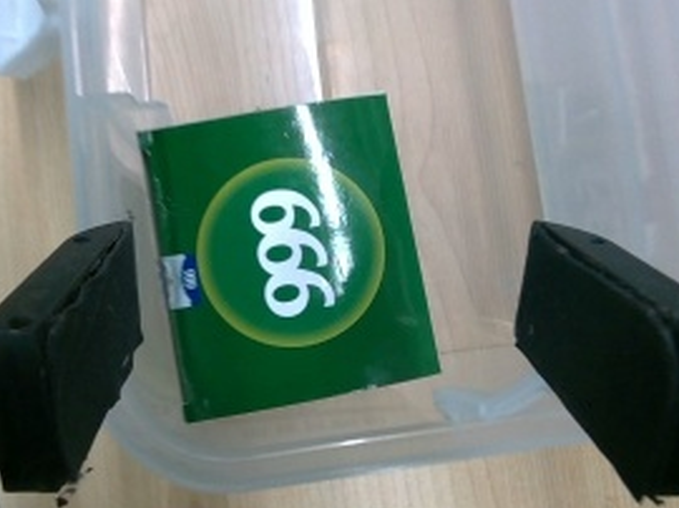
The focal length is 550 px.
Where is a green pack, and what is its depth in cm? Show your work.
Location: (280, 202)
Edge pixels: (262, 111), (313, 398)
Size in pixels = √((313 − 262)² + (398 − 111)²) = 291 px
Physical size ≈ 8.5 cm
Depth = focal length × physical size ÷ size in pixels = 550 × 8.5 ÷ 291 = 16.1 cm
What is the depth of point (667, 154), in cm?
25.4
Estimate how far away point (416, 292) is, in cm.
16.1
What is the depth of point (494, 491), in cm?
23.3
